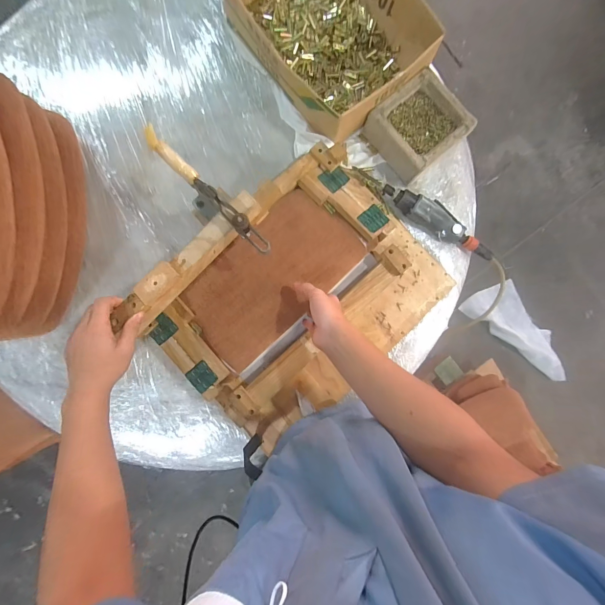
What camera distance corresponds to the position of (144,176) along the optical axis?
689 mm

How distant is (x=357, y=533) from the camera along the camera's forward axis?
24.5 centimetres

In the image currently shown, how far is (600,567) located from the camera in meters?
0.175

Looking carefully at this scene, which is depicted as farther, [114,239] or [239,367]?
[114,239]

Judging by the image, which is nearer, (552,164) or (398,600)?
(398,600)

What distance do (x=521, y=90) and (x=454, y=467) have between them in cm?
204.1

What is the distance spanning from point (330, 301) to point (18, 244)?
0.501m

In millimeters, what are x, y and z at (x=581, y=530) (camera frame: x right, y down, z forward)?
(191, 156, 220)

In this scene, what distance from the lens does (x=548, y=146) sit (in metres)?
1.631

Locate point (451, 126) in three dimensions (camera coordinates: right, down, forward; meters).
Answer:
(0.323, -0.384, 0.698)

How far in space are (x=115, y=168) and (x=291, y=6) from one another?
514 mm

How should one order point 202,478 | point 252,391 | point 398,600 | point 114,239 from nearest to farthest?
point 398,600
point 252,391
point 114,239
point 202,478

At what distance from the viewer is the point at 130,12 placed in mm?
715

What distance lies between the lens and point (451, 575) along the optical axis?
0.186 meters

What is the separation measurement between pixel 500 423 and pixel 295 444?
1.083 m

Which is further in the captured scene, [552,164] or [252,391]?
[552,164]

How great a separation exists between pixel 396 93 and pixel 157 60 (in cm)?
52.9

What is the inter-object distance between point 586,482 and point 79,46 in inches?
43.35

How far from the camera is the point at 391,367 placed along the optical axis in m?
0.442

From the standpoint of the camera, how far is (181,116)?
2.321ft

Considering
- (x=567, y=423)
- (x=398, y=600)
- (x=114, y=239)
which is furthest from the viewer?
(x=567, y=423)

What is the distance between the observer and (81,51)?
70.5 centimetres

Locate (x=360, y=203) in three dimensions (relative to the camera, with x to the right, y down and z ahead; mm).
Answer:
(118, -201, 656)
